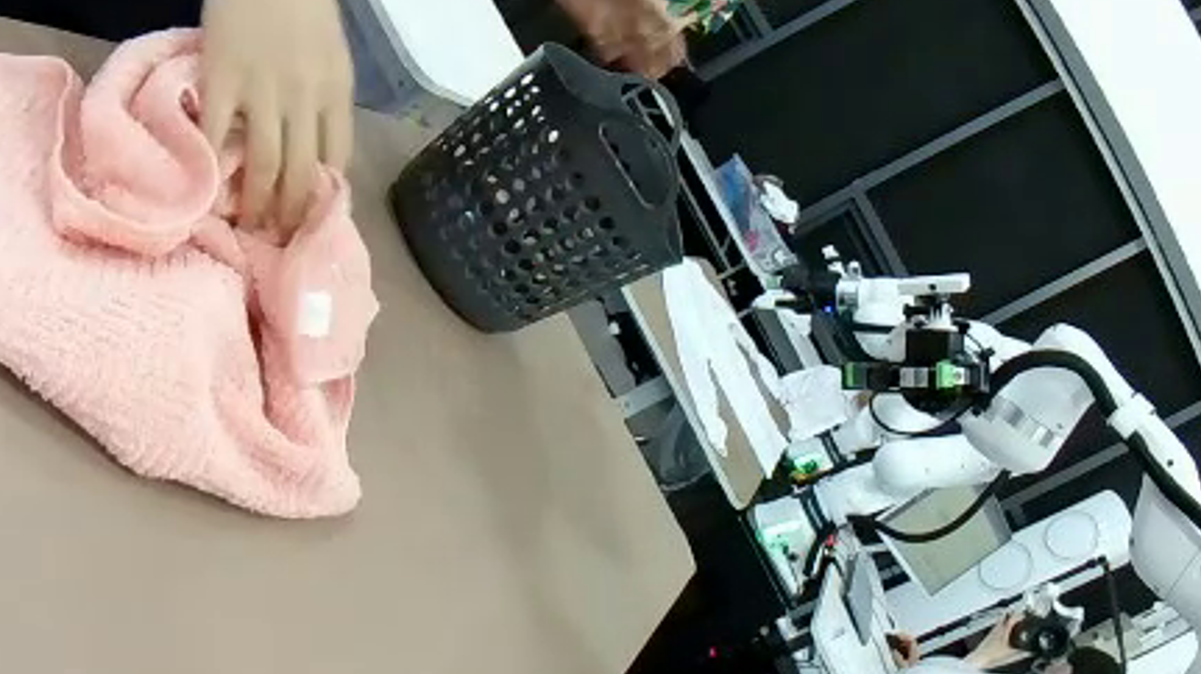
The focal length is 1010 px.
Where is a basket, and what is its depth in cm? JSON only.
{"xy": [533, 190], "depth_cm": 83.2}
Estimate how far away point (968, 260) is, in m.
4.182
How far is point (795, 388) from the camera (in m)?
3.226
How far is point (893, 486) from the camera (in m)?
2.021
